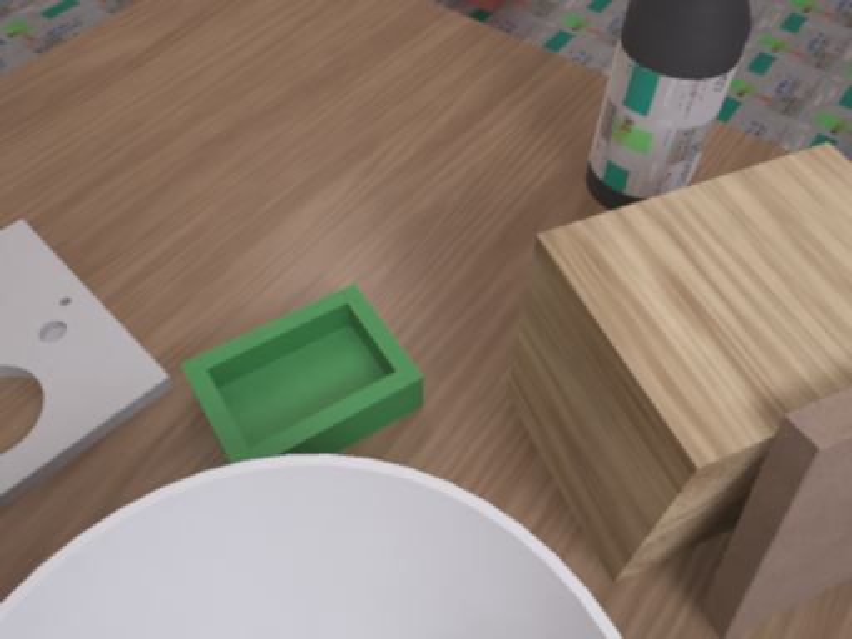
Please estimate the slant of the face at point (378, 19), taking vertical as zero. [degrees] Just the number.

90

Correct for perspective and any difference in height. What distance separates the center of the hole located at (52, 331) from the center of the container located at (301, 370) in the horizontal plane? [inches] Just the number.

4.8

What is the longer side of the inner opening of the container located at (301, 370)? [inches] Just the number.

2.6

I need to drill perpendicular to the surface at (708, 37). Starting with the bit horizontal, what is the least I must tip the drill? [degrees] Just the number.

27

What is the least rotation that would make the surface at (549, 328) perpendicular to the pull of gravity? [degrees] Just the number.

90

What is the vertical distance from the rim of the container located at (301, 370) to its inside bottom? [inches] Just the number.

0.6

